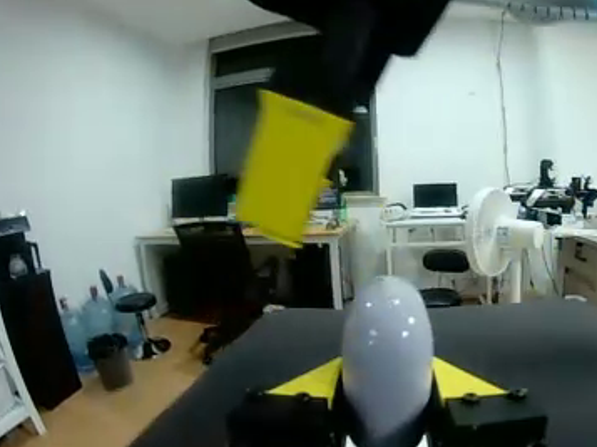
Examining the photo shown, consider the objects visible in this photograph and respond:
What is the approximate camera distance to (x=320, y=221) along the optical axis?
2523 millimetres

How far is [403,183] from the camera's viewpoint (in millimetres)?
2703

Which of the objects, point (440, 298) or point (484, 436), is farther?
point (440, 298)

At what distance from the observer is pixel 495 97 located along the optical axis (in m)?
2.35

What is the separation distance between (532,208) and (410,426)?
1783 mm

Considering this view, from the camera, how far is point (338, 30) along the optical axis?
0.11m

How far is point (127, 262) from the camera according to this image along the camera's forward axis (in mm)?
2527

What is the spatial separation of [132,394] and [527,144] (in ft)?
10.59

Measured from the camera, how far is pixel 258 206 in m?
0.12

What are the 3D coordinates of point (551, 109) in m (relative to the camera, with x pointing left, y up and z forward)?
(-1.908, 0.926, 2.119)

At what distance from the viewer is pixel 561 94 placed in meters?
2.05

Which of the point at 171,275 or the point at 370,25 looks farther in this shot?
the point at 171,275

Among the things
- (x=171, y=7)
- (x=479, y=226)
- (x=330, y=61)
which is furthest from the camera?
(x=171, y=7)

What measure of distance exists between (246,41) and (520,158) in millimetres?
2659

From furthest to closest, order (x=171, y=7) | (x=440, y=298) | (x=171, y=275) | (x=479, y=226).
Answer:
(x=171, y=275), (x=171, y=7), (x=440, y=298), (x=479, y=226)

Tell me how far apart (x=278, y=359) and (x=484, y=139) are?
256.5cm

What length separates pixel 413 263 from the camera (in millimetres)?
2514

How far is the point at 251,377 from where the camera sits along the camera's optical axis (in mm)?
472

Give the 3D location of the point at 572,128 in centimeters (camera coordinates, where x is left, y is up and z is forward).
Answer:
(-207.5, 78.0, 204.8)

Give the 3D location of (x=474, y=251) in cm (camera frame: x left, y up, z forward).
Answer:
(-58.2, -9.6, 107.0)

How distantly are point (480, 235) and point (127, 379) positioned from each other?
1973mm

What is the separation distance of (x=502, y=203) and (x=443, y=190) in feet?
4.34

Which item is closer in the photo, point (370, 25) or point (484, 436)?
point (484, 436)
